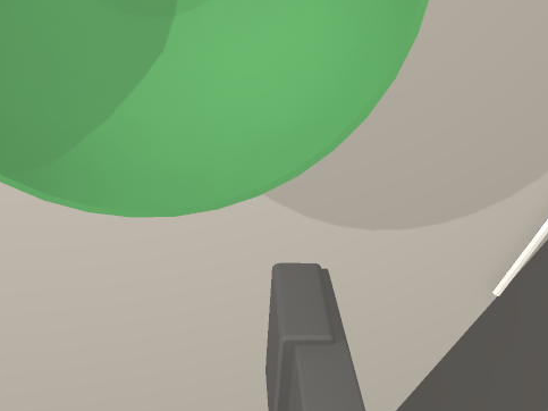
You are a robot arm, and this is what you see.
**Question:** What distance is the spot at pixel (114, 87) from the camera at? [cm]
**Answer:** Around 27.3 cm.

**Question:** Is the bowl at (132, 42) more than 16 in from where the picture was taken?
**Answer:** No.

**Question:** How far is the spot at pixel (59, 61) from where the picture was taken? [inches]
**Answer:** The spot at pixel (59, 61) sits about 10.5 in away.

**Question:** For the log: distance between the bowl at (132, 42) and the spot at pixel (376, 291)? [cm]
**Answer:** Approximately 19.3 cm.

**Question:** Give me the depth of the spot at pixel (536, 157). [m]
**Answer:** It's about 0.331 m away.

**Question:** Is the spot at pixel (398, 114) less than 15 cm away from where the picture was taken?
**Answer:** No.

